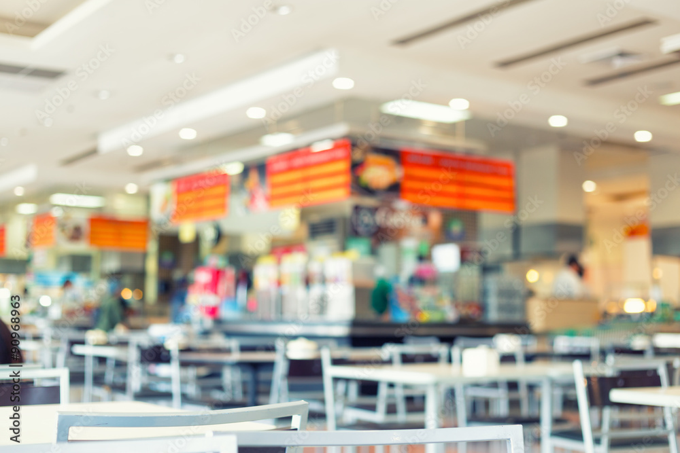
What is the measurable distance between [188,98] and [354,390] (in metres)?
3.48

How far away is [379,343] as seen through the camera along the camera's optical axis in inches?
247

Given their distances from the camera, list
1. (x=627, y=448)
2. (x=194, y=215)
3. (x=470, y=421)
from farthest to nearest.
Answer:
(x=194, y=215) → (x=470, y=421) → (x=627, y=448)

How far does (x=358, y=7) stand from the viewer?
480cm

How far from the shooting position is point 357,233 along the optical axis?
6.96 m

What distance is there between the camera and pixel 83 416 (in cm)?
118

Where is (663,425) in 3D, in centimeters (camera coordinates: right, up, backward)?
(208, -128, -507)

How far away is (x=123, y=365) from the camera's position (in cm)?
627

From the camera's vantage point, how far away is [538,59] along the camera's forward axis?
5773mm

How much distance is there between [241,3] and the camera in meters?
4.68

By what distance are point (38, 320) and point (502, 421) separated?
891 centimetres

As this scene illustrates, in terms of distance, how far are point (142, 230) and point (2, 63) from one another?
226 inches

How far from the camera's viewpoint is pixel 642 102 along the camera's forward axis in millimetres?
6824

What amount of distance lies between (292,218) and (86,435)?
654 centimetres

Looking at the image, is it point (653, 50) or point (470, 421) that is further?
point (653, 50)

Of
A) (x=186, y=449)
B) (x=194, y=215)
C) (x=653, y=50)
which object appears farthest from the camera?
(x=194, y=215)

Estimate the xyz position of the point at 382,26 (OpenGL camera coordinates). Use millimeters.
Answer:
(279, 1310, -5172)

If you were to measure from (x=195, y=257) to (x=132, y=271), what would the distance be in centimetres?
127

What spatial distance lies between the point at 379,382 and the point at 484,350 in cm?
102

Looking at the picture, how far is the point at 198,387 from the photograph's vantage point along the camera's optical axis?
655 cm

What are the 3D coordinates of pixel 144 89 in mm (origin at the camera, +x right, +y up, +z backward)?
(-1657, 1164, -6688)

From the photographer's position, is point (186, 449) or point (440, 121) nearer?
point (186, 449)

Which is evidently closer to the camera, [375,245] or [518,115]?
[518,115]
